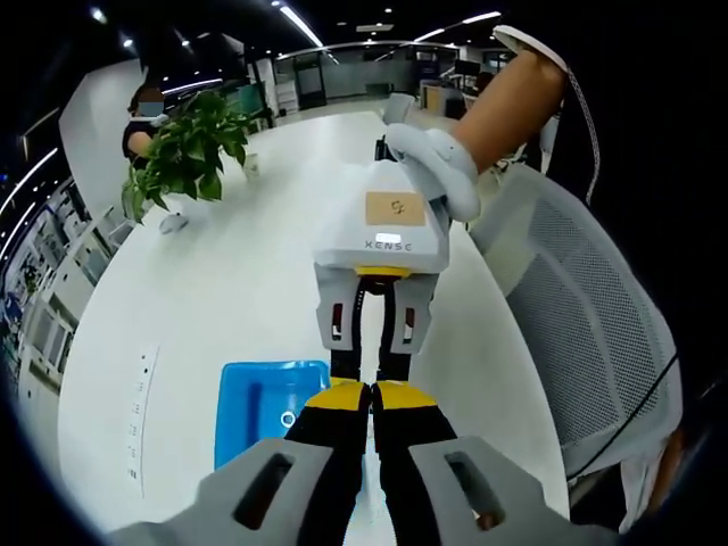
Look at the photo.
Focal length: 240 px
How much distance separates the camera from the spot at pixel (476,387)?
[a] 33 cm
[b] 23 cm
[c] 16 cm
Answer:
[b] 23 cm
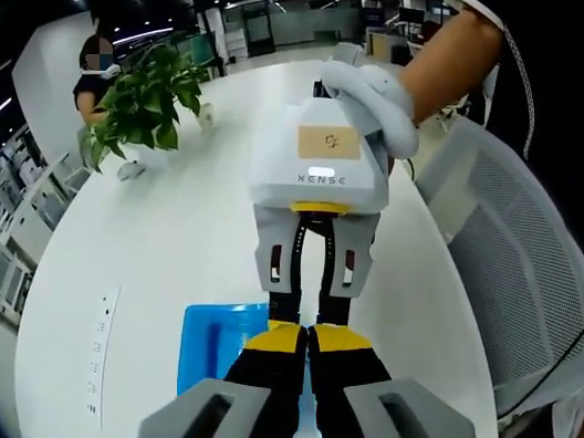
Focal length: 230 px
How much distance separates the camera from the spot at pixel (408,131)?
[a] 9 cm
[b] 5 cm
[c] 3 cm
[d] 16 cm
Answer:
[a] 9 cm
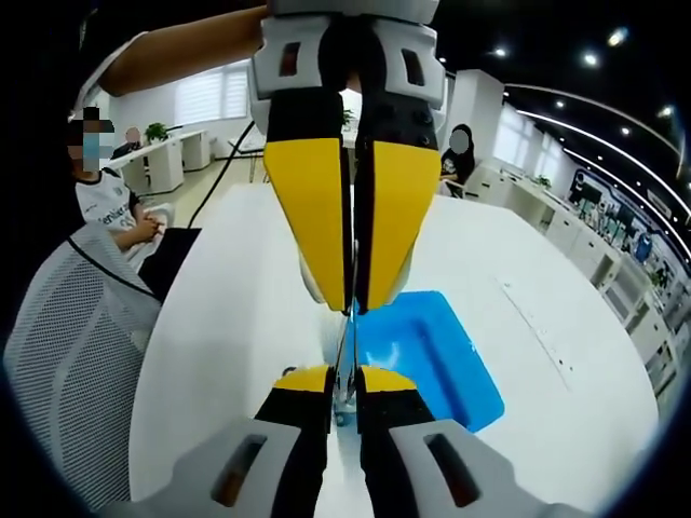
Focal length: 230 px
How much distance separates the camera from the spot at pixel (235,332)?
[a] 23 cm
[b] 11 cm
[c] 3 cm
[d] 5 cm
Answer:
[a] 23 cm
